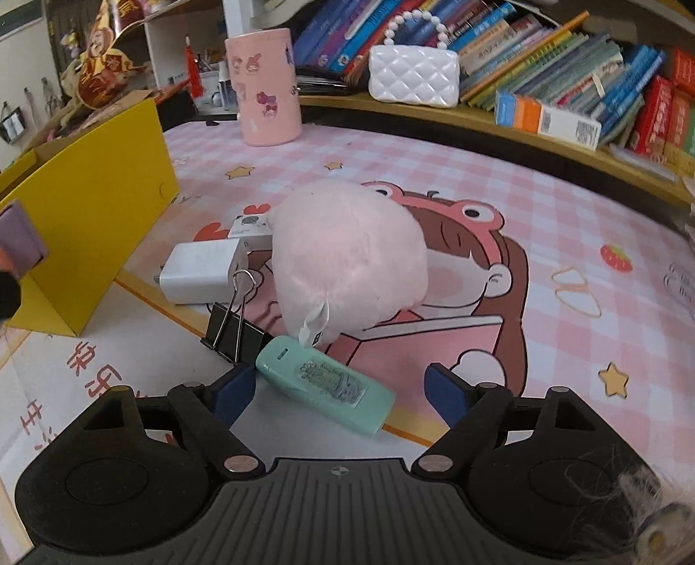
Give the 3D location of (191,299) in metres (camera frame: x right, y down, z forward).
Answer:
(-0.100, 0.011, 0.196)

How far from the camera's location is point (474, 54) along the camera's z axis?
1.158 feet

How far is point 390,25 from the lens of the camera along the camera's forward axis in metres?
0.349

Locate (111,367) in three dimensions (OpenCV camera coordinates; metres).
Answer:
(-0.151, 0.054, 0.167)

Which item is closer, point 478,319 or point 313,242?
point 313,242

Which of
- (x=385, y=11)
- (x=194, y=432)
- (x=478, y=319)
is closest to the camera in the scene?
(x=194, y=432)

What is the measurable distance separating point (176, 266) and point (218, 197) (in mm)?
143

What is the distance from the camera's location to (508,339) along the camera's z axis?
0.573 ft

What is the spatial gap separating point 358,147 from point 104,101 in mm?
896

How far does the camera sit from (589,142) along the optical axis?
1.014 feet

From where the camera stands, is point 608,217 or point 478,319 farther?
point 608,217

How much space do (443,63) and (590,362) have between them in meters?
0.384

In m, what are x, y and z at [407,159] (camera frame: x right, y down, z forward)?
(0.068, -0.139, 0.354)

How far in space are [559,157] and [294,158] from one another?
341mm

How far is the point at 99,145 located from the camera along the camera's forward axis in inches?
7.59

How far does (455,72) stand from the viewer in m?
0.351

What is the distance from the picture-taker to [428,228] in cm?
25.3

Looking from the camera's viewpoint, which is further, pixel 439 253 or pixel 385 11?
pixel 385 11

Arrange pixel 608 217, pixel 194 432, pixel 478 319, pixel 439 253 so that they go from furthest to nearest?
pixel 608 217
pixel 439 253
pixel 478 319
pixel 194 432

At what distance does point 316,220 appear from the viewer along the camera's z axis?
14.6 centimetres

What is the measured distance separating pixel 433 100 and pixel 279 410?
1.349 ft

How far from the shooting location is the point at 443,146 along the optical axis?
38.5 cm

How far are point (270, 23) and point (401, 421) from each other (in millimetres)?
593
